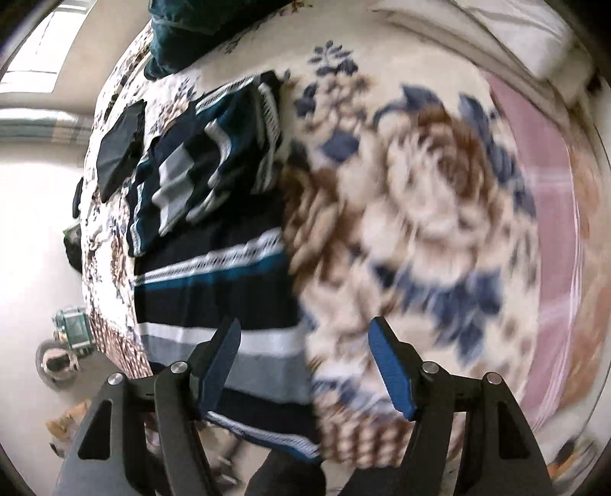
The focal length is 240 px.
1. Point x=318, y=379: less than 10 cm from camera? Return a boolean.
false
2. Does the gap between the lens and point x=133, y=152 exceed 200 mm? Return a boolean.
true
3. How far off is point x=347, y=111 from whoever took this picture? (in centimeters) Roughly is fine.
Point x=347, y=111 sits about 25 cm away.
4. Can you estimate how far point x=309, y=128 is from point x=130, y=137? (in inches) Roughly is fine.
About 24 in, straight-line.
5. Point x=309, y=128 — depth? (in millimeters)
It's about 277 mm away.
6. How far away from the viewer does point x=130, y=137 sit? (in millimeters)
Estimated at 504 mm.
